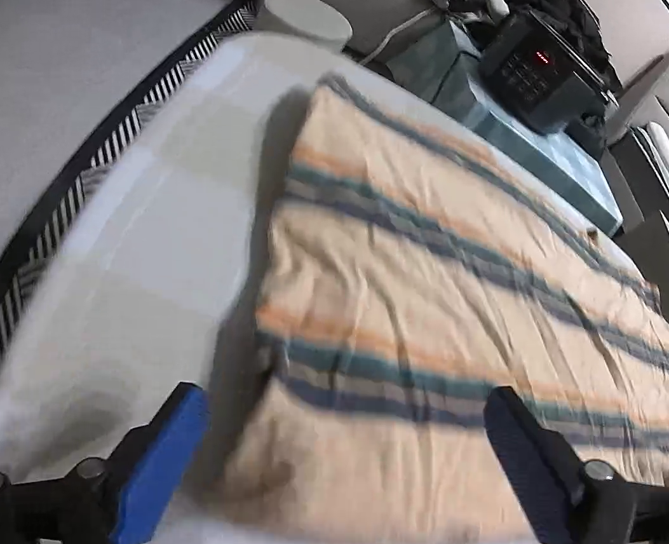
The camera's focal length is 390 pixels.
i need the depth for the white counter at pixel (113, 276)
~6 inches

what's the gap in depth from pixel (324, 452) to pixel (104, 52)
~27 inches

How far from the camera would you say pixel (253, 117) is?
~10 inches

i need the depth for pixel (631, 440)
~11 inches

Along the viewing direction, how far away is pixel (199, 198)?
~8 inches

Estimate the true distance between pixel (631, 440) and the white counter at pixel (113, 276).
~18 inches

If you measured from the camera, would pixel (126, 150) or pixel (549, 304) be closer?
pixel (126, 150)

